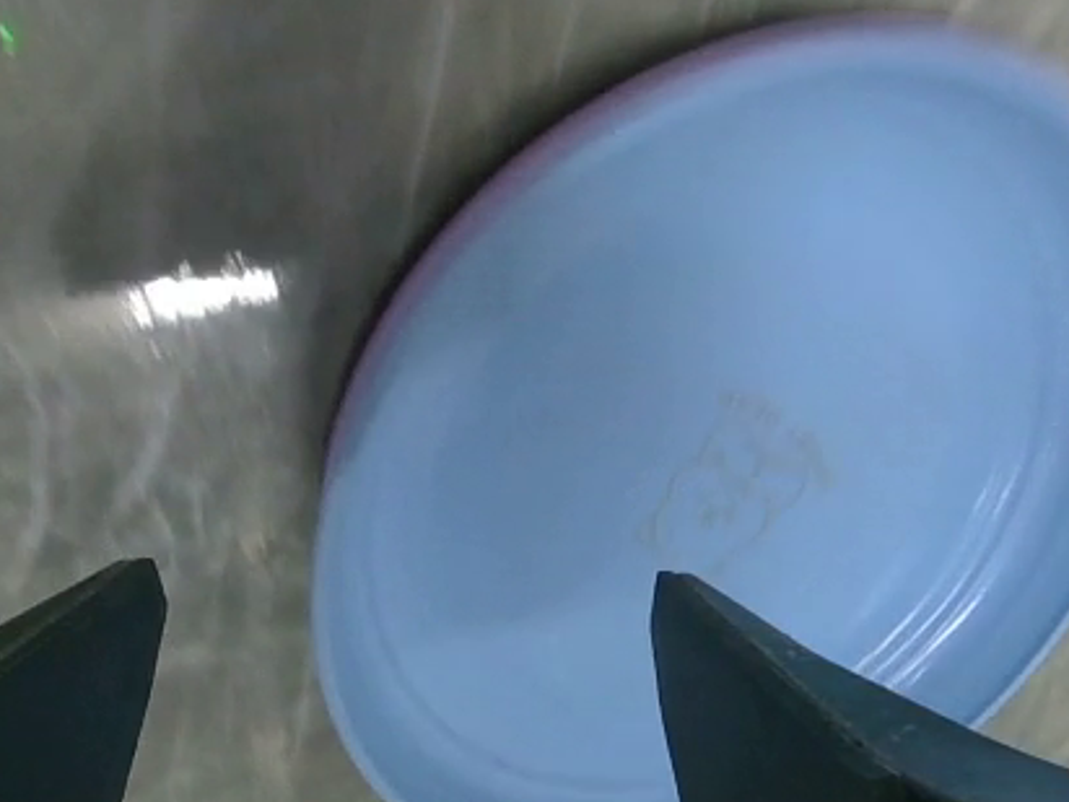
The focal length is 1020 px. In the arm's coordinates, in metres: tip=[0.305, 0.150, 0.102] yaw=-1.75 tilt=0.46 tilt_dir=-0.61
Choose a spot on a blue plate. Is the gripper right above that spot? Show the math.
Blue plate: at (808, 330)
Where the gripper would land: (362, 443)
Offset right in the image ≈ 0.105 m
Offset up in the image ≈ 0.010 m
Image right, in the arm's axes = (cos(yaw), sin(yaw)) = (cos(-1.75), sin(-1.75)) = (-0.178, -0.984)
Image up, in the arm's axes = (-sin(yaw), cos(yaw)) = (0.984, -0.178)
Move = offset right × image right + offset up × image up = 0.105 × (-0.178, -0.984) + 0.010 × (0.984, -0.178) = (-0.009, -0.105) m
Target = tip + move = (0.305, 0.150) + (-0.009, -0.105) = (0.296, 0.045) m
Distance to move = √((-0.009)² + (-0.105)²) = 0.105 m
Lined up (within 0.02 m)? 0.105 ≥ 0.02, so no
